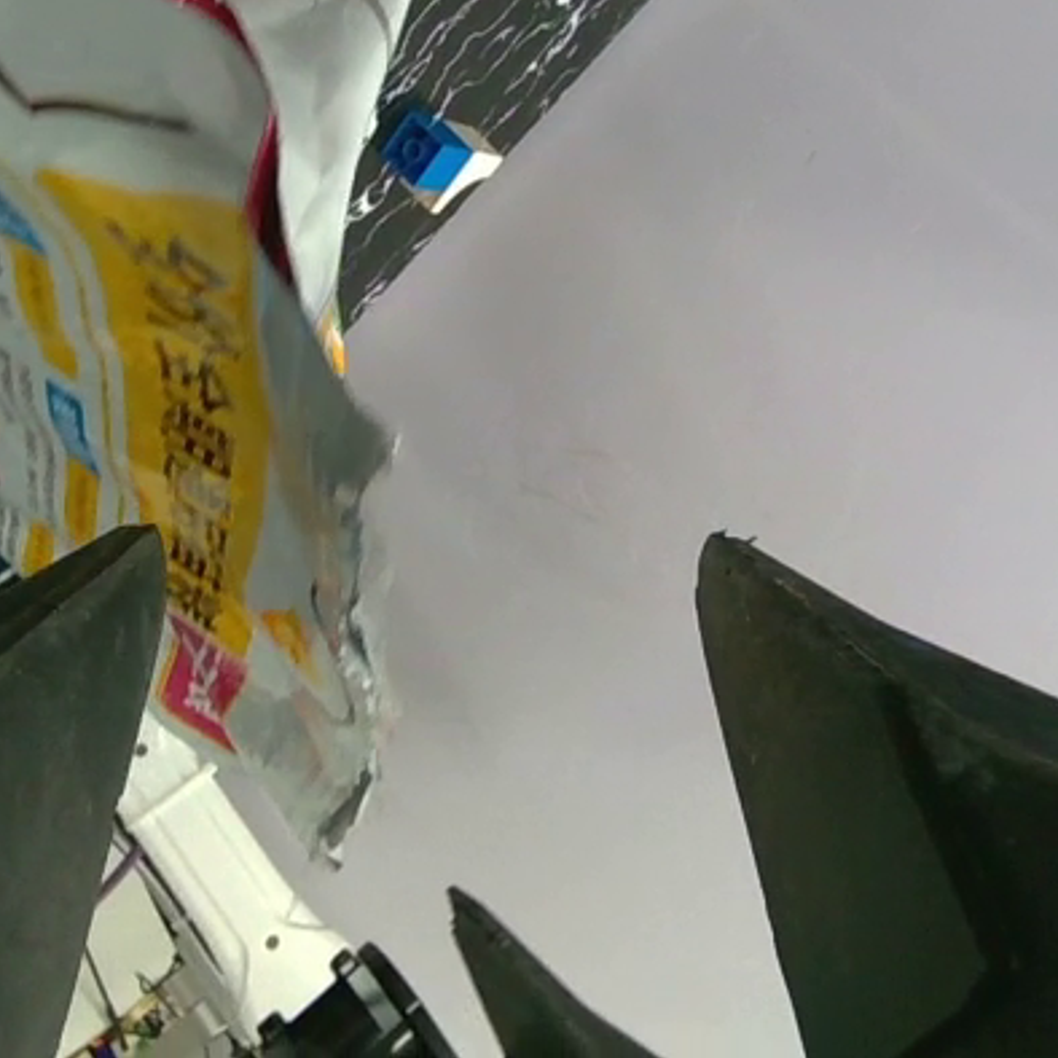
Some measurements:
<question>The small blue block width (centimeters)? Answer in a sentence.</question>
<answer>Edge to edge, the small blue block spans 4.6 cm.</answer>
<question>Tell me how far into the scene the small blue block sits, measured from the camera. I need it in centimeters. Answer in a sentence.</question>
<answer>As far as I can tell, the small blue block is 62.1 cm from the camera.</answer>
